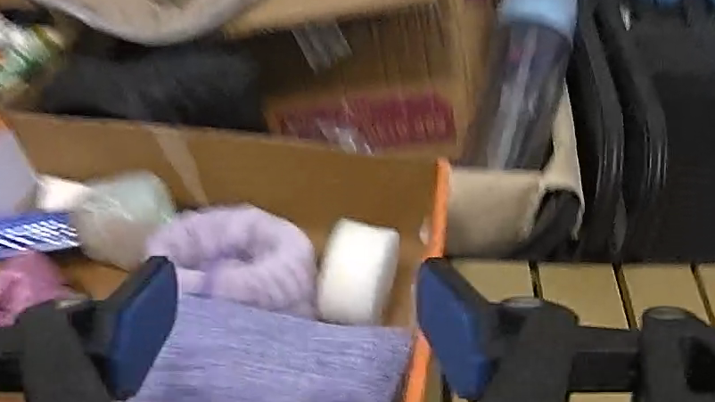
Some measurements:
**Question:** Up or down in the image: which way must the black bag at x=699, y=132 move to reach the white roll at x=357, y=270?
**Answer:** down

**Question:** In the photo, is the folded lilac knit cloth at x=271, y=381 further right or further left than the black bag at x=699, y=132?
**Answer:** left

**Question:** Versus the black bag at x=699, y=132, is the white roll at x=357, y=270 further right or further left in the image?
**Answer:** left

